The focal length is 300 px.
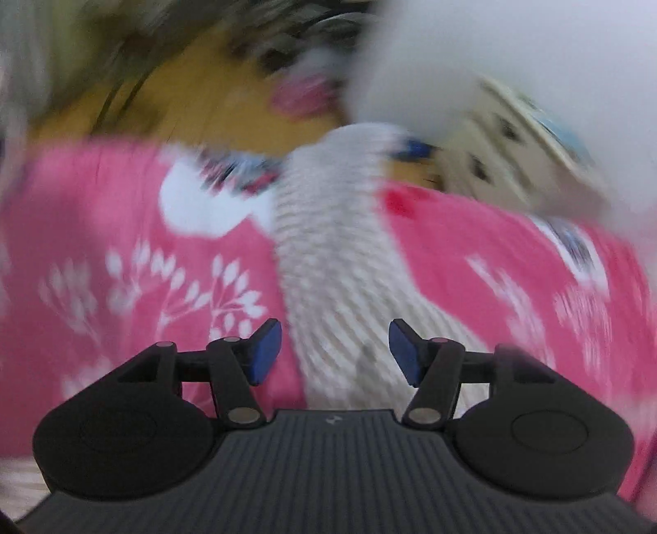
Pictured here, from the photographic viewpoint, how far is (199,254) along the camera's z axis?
0.22 metres

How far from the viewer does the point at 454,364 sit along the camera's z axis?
0.251 ft

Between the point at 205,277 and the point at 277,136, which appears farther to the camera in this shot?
the point at 277,136

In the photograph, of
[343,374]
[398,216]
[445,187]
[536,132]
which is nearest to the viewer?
[343,374]

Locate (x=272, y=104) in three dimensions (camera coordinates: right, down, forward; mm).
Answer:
(-280, -784, 1395)

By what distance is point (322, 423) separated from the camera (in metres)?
0.06

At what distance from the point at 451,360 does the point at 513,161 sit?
0.99 metres

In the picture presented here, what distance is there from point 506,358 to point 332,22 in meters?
1.61

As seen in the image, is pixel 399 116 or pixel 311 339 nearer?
pixel 311 339

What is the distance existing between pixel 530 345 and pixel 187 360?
316 mm

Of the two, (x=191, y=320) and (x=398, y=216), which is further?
(x=398, y=216)

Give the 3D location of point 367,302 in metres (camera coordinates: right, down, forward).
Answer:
(0.026, 0.029, 0.203)

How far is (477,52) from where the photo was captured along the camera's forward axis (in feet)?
2.98

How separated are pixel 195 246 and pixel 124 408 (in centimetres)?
18.4

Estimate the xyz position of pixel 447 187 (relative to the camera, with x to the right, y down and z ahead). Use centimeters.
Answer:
(49.3, -30.0, 118.5)

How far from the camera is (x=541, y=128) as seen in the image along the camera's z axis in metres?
0.70

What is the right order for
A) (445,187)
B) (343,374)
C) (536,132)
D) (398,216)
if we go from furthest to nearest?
1. (445,187)
2. (536,132)
3. (398,216)
4. (343,374)

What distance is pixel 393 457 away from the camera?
0.05 m

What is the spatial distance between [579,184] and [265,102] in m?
1.41

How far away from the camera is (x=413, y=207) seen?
31.5 centimetres

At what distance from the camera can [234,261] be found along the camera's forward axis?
22.5 cm

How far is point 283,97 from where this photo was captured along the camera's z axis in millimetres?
1358

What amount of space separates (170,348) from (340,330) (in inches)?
5.01
